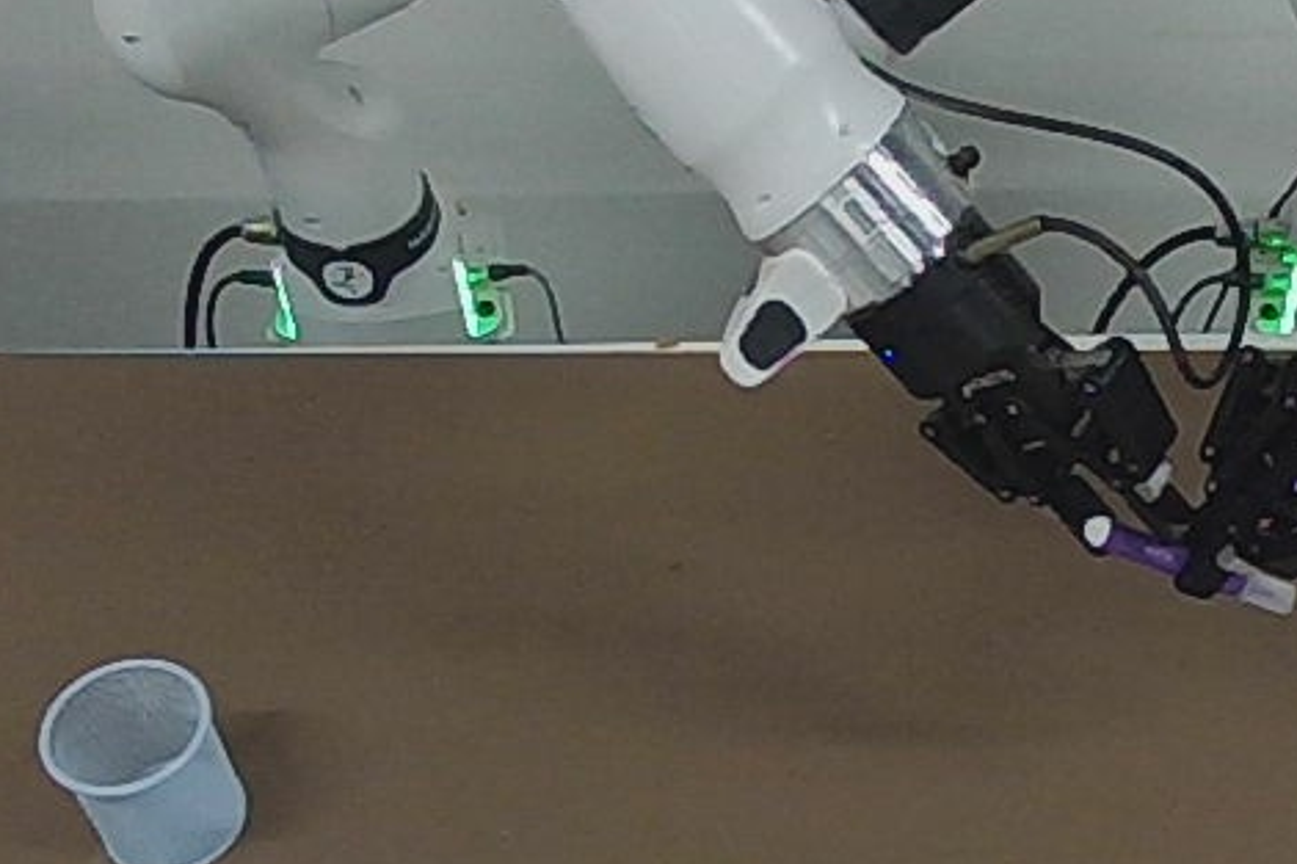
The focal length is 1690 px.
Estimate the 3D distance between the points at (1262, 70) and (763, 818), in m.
1.18
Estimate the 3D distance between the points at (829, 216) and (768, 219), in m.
0.03
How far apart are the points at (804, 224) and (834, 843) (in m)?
0.42
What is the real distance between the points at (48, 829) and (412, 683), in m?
0.22
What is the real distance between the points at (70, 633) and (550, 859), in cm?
36.0
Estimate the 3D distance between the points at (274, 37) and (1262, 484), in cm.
74.5
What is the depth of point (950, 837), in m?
1.01
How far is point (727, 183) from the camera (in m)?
0.69
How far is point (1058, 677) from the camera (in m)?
1.07
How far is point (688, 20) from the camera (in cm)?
64.7
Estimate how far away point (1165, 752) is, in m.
1.05
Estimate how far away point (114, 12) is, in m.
1.06
